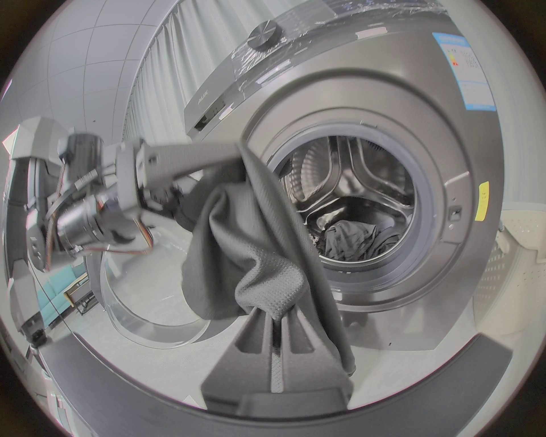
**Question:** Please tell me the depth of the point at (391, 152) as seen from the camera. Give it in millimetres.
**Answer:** 151 millimetres

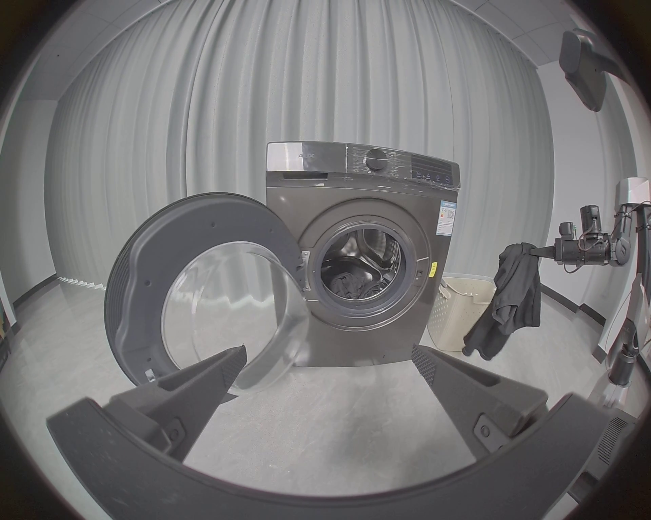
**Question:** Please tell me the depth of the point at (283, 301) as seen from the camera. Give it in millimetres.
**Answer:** 406 millimetres

